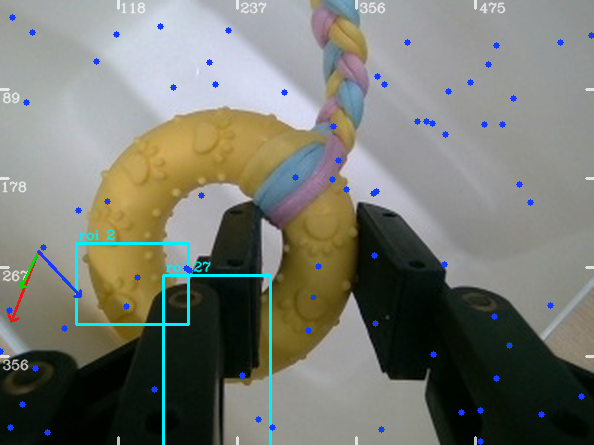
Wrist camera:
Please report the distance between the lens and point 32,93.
Roughly 20.2 centimetres.

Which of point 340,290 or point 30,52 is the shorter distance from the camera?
That's point 340,290.

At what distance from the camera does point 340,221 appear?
That's 9.5 centimetres.

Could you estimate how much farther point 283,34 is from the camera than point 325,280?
My estimate is 14.1 centimetres.

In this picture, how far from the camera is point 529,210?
Looks like 22.7 centimetres.

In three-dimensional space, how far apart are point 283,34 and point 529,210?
About 17.1 centimetres apart.

